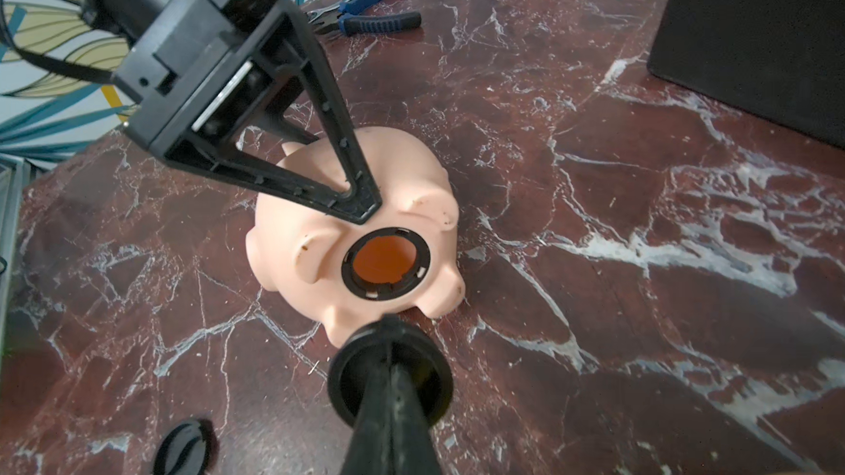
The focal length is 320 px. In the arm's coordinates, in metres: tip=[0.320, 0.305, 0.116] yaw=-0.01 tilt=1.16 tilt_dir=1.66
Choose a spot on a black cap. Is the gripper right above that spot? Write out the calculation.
Black cap: pixel (348, 387)
Spot straight below the gripper: (431, 427)
Gap right in the image ≈ -0.011 m
Gap up in the image ≈ -0.001 m
Image right, in the arm's axes = (cos(yaw), sin(yaw)) = (cos(-0.01), sin(-0.01)) = (1.000, -0.010)
Image up, in the arm's axes = (-sin(yaw), cos(yaw)) = (0.010, 1.000)
Move = gap right × image right + gap up × image up = -0.011 × (1.000, -0.010) + (-0.001) × (0.010, 1.000) = (-0.011, -0.001) m
Goal = tip + move = (0.320, 0.305) + (-0.011, -0.001) = (0.309, 0.304) m
Length of the move = √((-0.011)² + (-0.001)²) = 0.011 m
Lined up (within 0.02 m)? 0.011 < 0.02, so yes
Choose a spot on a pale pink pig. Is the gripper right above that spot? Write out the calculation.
Pale pink pig: pixel (398, 172)
Spot straight below the gripper: (431, 427)
Gap right in the image ≈ 0.003 m
Gap up in the image ≈ 0.082 m
Image right, in the arm's axes = (cos(yaw), sin(yaw)) = (cos(-0.01), sin(-0.01)) = (1.000, -0.010)
Image up, in the arm's axes = (-sin(yaw), cos(yaw)) = (0.010, 1.000)
Move = gap right × image right + gap up × image up = 0.003 × (1.000, -0.010) + 0.082 × (0.010, 1.000) = (0.004, 0.082) m
Goal = tip + move = (0.320, 0.305) + (0.004, 0.082) = (0.324, 0.387) m
Length of the move = √(0.004² + 0.082²) = 0.082 m
Lined up (within 0.02 m)? 0.082 ≥ 0.02, so no
